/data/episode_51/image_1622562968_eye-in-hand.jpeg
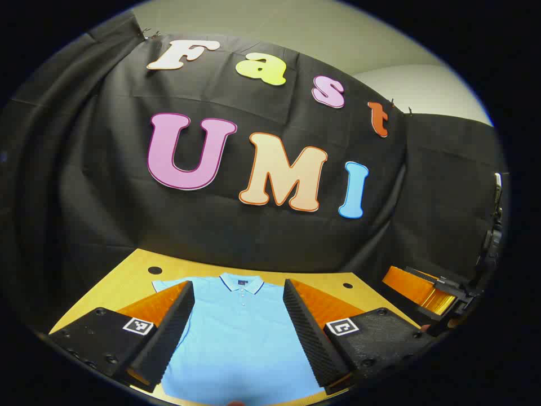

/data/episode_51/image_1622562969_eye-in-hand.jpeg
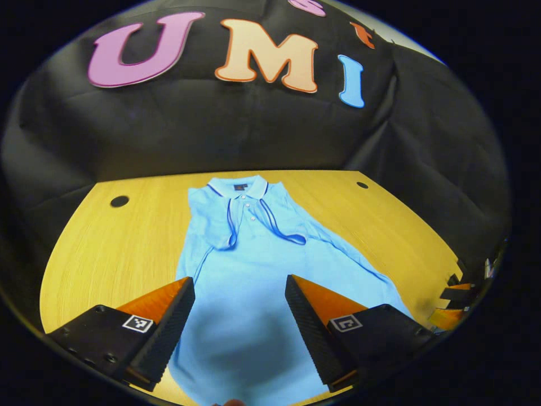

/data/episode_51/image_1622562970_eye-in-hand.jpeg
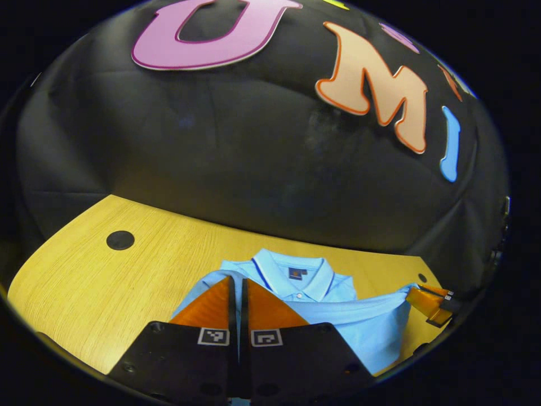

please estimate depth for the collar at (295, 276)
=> 0.262 metres
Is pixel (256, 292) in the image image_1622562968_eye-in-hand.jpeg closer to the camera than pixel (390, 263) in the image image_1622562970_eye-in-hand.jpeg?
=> no
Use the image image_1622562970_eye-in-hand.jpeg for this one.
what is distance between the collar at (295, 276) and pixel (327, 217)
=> 0.151 metres
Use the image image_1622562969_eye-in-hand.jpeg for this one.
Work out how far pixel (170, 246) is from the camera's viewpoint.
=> 0.257 metres
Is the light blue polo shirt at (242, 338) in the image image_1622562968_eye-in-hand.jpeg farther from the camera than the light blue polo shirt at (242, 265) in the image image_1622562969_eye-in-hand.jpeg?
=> yes
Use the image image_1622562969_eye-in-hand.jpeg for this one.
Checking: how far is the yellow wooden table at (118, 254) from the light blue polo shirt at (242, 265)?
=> 0.214 metres
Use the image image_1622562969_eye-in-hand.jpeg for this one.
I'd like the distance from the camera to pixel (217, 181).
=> 0.436 metres
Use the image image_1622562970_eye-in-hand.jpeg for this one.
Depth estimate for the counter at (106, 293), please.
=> 0.120 metres
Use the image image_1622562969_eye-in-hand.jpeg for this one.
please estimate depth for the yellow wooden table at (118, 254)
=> 0.208 metres
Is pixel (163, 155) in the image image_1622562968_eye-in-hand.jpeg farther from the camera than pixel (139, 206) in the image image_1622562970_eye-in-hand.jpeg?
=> yes
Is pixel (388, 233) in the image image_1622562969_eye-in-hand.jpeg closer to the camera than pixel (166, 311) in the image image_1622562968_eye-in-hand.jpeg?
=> no
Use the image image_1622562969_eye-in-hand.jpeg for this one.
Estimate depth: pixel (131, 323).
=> 0.046 metres
